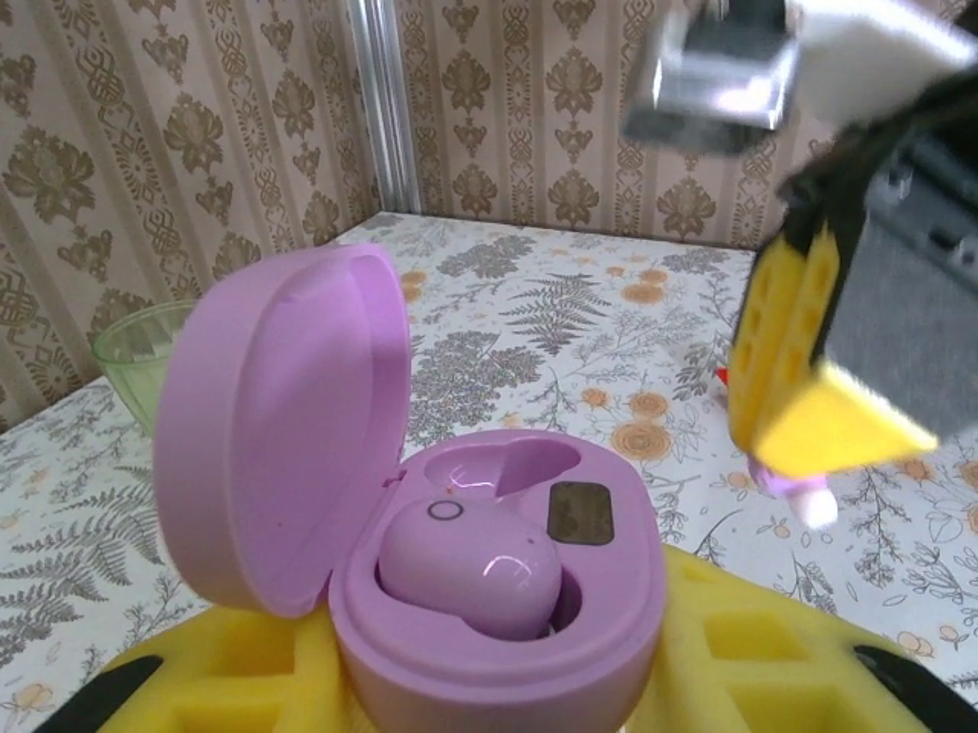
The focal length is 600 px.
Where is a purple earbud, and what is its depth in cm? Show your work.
Location: (469, 561)
Edges: (386, 528), (556, 596)
Span in pixels = √((556 − 386)² + (596 − 528)²) = 183 px
Physical span ≈ 2.1 cm
Distance from the camera = focal length × physical span / span in pixels = 600 × 2.1 / 183 = 6.9 cm
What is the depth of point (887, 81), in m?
0.149
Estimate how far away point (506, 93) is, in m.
0.725
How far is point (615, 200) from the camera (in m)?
0.736
